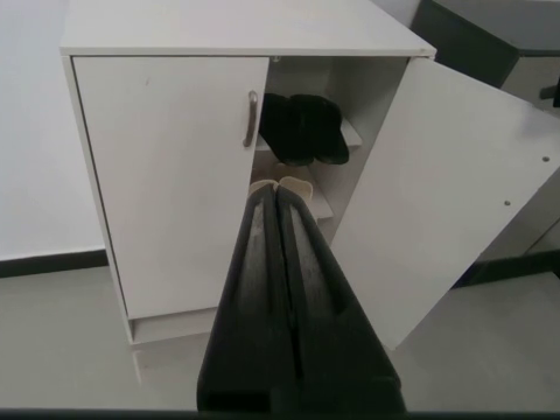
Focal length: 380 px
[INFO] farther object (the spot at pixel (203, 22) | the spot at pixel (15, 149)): the spot at pixel (15, 149)
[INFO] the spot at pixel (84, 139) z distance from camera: 38.9 cm
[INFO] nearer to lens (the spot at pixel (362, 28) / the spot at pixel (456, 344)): the spot at pixel (362, 28)
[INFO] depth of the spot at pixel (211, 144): 45.5 cm
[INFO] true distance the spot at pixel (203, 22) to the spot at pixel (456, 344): 89.0 cm
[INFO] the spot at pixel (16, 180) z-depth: 66.0 cm
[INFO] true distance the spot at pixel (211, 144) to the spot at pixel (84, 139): 14.1 cm
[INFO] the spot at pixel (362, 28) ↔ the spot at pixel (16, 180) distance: 63.0 cm
